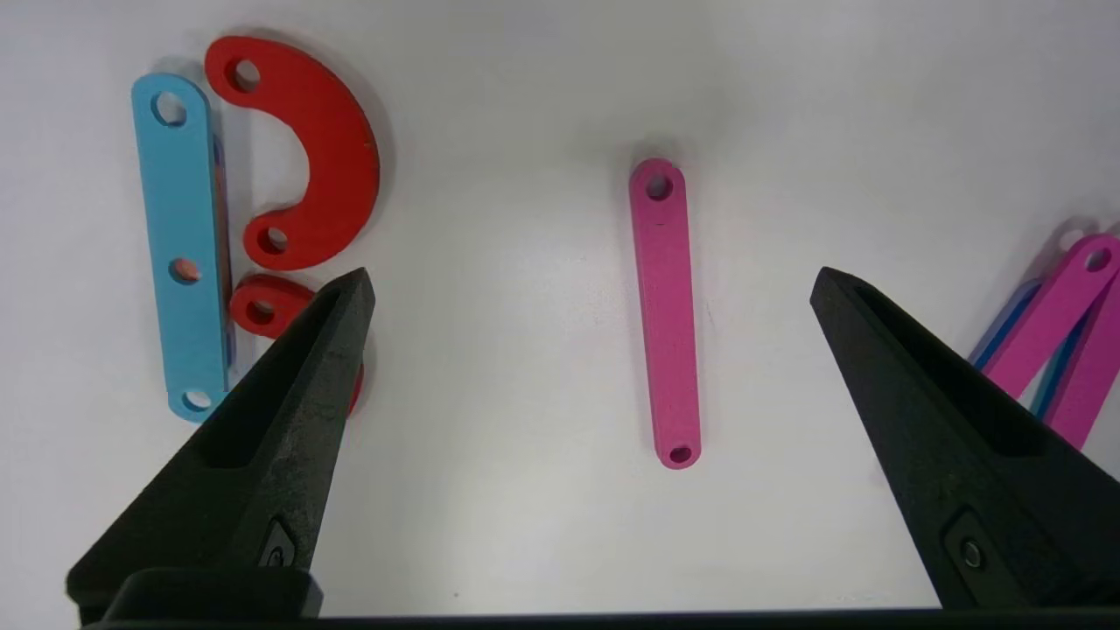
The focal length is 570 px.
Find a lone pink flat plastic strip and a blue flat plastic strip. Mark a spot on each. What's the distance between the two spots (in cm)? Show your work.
Lone pink flat plastic strip: at (667, 315), depth ≈ 20.9 cm
Blue flat plastic strip: at (182, 245), depth ≈ 18.0 cm
Offset across the image ≈ 16.3 cm
Depth offset = 20.9 − 18.0 = 2.9 cm
Straight-line distance = √(offset across the image² + depth offset²) = √(16.3² + 2.9²) = 16.6 cm
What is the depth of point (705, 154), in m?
0.192
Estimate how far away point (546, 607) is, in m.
0.275
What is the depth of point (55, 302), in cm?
19.7
